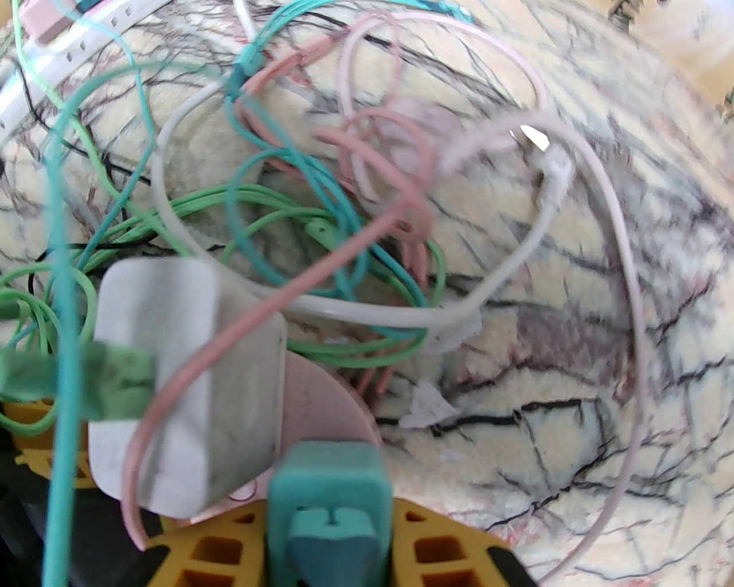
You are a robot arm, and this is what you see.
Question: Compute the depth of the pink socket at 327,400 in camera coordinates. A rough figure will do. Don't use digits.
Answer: Eleven centimetres

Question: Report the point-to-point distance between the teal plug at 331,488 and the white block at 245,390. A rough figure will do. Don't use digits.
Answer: Three centimetres

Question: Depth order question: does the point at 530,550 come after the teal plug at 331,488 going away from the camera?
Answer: Yes

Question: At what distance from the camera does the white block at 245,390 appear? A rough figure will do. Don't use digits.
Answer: Eight centimetres

